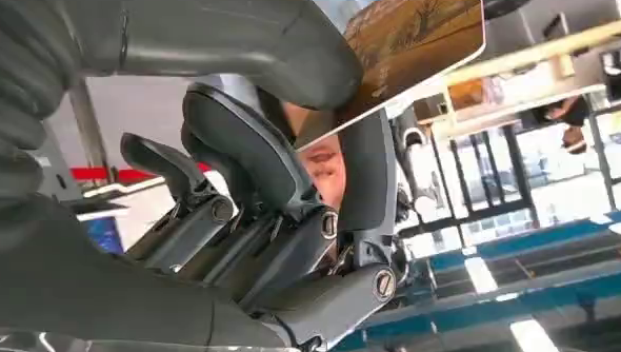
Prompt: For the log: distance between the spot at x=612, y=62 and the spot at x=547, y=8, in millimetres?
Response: about 514 mm

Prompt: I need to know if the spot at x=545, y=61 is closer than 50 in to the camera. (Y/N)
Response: N

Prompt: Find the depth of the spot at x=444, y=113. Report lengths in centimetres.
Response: about 293.3 cm

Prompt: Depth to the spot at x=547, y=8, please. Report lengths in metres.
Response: about 2.696 m

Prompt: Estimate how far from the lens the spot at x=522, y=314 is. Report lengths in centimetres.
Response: about 337.1 cm

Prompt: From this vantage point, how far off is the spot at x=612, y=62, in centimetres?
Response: about 262.7 cm

